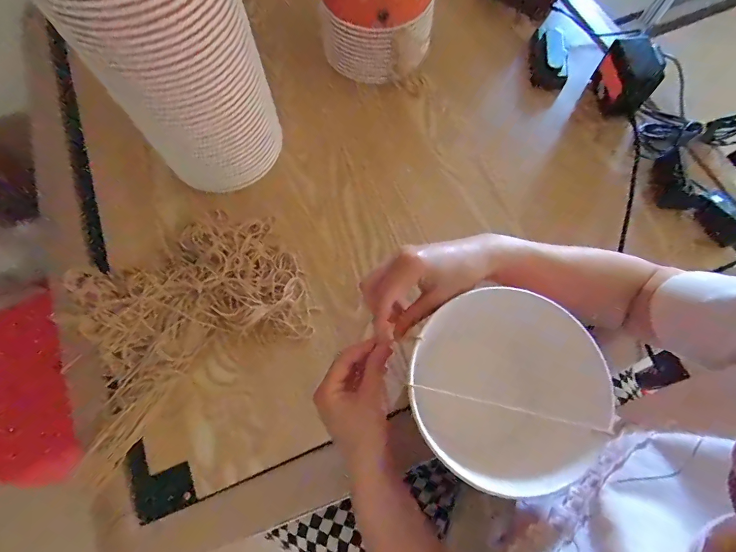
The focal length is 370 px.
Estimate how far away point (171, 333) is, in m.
0.42
